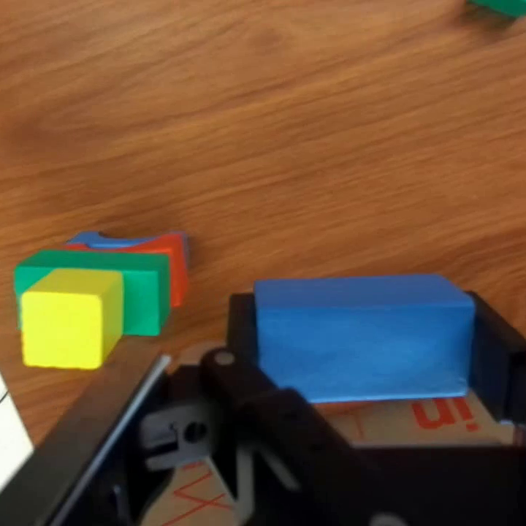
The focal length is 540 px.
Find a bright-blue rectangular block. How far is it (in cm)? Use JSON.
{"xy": [367, 343], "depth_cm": 14.8}
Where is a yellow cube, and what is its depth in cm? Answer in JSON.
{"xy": [71, 318], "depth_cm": 20.1}
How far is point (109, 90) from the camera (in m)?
0.293
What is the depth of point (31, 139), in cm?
30.1
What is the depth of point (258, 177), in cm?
30.6
